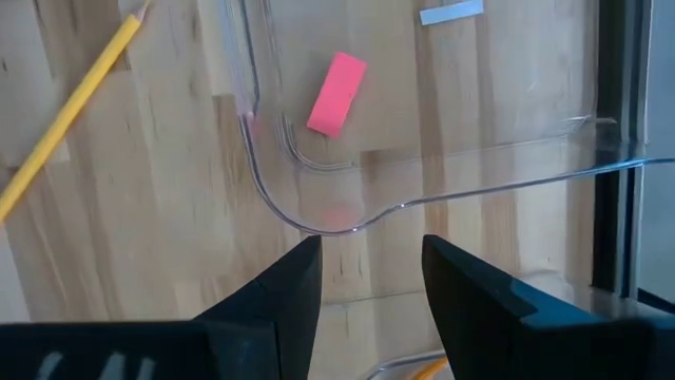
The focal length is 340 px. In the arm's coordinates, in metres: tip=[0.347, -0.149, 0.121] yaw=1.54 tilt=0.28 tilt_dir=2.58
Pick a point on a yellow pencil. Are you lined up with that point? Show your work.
Yellow pencil: pixel (55, 133)
Going straight down, the gripper lands at: (331, 196)
Offset right in the picture ~ -0.166 m
Offset up in the picture ~ 0.041 m
Picture right, in the arm's axes = (cos(yaw), sin(yaw)) = (cos(1.54), sin(1.54)) = (0.031, 1.000)
Picture up, in the arm's axes = (-sin(yaw), cos(yaw)) = (-1.000, 0.031)
Move = offset right * picture right + offset up * picture up = -0.166 * (0.031, 1.000) + 0.041 * (-1.000, 0.031) = (-0.046, -0.165) m
Goal = tip + move = (0.347, -0.149) + (-0.046, -0.165) = (0.301, -0.314) m
Length of the move = sqrt((-0.046)**2 + (-0.165)**2) = 0.171 m
Lined up (within 0.02 m)? 0.171 >= 0.02, so no
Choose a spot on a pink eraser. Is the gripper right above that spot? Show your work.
Pink eraser: pixel (341, 83)
Going straight down, the gripper lands at: (331, 196)
Offset right in the picture ~ 0.005 m
Offset up in the picture ~ 0.074 m
Picture right, in the arm's axes = (cos(yaw), sin(yaw)) = (cos(1.54), sin(1.54)) = (0.031, 1.000)
Picture up, in the arm's axes = (-sin(yaw), cos(yaw)) = (-1.000, 0.031)
Move = offset right * picture right + offset up * picture up = 0.005 * (0.031, 1.000) + 0.074 * (-1.000, 0.031) = (-0.074, 0.007) m
Goal = tip + move = (0.347, -0.149) + (-0.074, 0.007) = (0.273, -0.142) m
Length of the move = sqrt((-0.074)**2 + 0.007**2) = 0.074 m
Lined up (within 0.02 m)? 0.074 >= 0.02, so no
